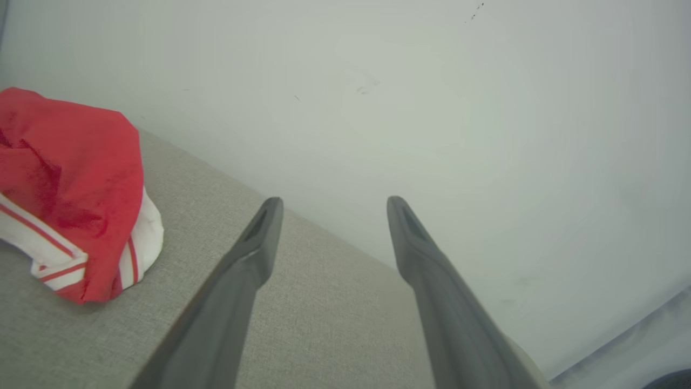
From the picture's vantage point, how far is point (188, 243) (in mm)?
286

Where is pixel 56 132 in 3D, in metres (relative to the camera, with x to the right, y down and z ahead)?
(-0.216, -0.041, 0.188)

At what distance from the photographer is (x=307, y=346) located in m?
0.273

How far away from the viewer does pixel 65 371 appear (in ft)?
0.506

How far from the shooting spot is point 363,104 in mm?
580

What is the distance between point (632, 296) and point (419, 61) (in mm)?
1064

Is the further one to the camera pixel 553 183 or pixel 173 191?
pixel 553 183

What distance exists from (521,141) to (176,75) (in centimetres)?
78.6

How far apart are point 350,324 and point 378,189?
1.218 ft

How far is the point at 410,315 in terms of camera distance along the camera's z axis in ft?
1.402

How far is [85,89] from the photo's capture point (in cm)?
54.7

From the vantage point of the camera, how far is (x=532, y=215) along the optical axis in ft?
2.306

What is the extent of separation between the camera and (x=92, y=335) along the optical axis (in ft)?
0.582

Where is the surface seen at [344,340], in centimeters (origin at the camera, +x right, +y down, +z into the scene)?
(-0.1, 17.9, 30.6)

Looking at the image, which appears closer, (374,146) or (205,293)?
(205,293)

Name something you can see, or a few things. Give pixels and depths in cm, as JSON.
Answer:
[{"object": "garment", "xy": [65, 189], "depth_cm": 18.9}]

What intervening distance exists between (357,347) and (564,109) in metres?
0.685

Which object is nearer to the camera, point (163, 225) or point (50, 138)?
point (50, 138)
